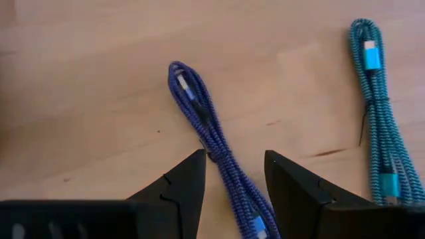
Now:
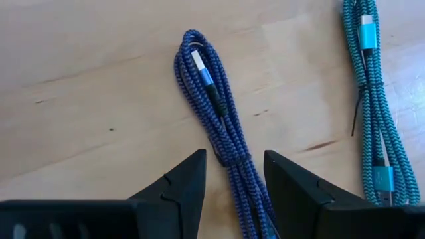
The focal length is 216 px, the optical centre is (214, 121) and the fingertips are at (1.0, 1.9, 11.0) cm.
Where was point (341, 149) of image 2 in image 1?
[350, 157]
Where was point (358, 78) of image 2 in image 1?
[364, 95]
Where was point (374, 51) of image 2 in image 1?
[379, 71]
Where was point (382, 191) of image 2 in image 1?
[389, 196]
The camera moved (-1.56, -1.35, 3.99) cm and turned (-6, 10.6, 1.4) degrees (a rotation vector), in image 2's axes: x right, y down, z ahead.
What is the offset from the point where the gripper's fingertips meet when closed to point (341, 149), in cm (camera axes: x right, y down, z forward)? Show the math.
In image 1: (350, 157)
Lens distortion: small
Corrected for the turn = (350, 157) rotated by (6, -10.6, -1.4) degrees = (299, 129)
Parallax in x = 299 - 341 = -42 px
Pixels from centre = 299 - 214 = 85 px
Depth = (focal length × move right - pixels from centre × move ahead) / parallax = (216 × (-1.56) - 85 × 3.99) / (-42) = (-336.96 - 339.15) / (-42) = -676.11 / (-42) = 16.1 cm
Right of the camera = (x - centre x) × depth / focal length = (341 - 214) × 16.1 / 216 = 9.5 cm
Down from the camera = (y - centre y) × depth / focal length = (149 - 121) × 16.1 / 216 = 2.1 cm
From the fingertips = (right, down, depth) - fingertips = (9.5, 2.1, 16.1) - (1.0, 1.9, 11.0) = (8.5, 0.2, 5.1) cm
Between the fingers? no
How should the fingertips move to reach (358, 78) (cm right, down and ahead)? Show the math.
In image 1: (364, 95)
Lens distortion: small
Corrected for the turn = (364, 95) rotated by (6, -10.6, -1.4) degrees = (312, 73)
Parallax in x = 312 - 358 = -46 px
Pixels from centre = 312 - 214 = 98 px
Depth = (focal length × move right - pixels from centre × move ahead) / parallax = (216 × (-1.56) - 98 × 3.99) / (-46) = (-336.96 - 391.02) / (-46) = -727.98 / (-46) = 15.8 cm
Right of the camera ≈ 10.7 cm
Down from the camera ≈ -3.2 cm
From the fingertips = (right, down, depth) - fingertips = (10.7, -3.2, 15.8) - (1.0, 1.9, 11.0) = (9.7, -5.1, 4.8) cm
Between the fingers? no
